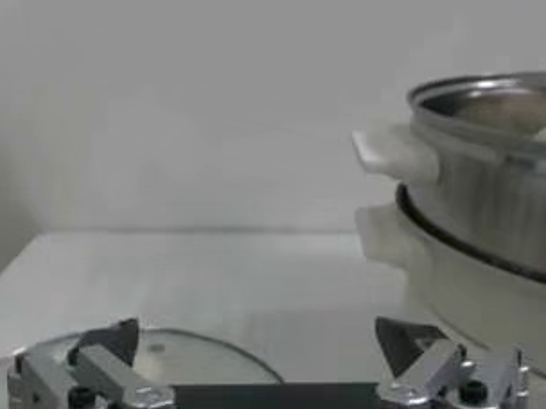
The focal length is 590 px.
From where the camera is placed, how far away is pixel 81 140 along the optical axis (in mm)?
716

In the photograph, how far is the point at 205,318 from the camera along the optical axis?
55.8cm

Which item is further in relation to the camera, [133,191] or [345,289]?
[133,191]

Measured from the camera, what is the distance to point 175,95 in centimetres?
69.6

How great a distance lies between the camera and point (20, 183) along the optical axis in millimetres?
736

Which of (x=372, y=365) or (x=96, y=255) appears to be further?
(x=96, y=255)

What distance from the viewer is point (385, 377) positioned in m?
0.482

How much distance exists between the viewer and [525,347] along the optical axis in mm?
329

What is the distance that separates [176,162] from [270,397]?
579 millimetres

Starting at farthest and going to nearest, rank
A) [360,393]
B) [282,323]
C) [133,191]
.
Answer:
[133,191] > [282,323] > [360,393]

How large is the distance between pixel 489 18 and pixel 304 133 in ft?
0.785

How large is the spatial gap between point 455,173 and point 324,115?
375mm

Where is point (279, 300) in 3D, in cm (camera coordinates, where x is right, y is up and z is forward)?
(0.5, -9.5, 59.4)

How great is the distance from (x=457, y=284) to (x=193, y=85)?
0.435 m

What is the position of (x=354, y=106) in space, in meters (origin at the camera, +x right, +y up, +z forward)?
(0.094, 0.115, 0.700)

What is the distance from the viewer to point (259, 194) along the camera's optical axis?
74.0 cm

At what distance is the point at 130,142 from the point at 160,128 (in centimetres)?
4.3

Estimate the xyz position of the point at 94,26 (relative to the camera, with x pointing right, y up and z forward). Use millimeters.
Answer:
(-208, 207, 667)

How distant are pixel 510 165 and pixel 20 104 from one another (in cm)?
59.1

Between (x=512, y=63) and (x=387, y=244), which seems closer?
(x=387, y=244)

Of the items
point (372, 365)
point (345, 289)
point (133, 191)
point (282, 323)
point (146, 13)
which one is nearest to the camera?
point (372, 365)

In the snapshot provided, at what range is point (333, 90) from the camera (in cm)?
69.3

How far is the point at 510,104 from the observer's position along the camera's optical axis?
490mm
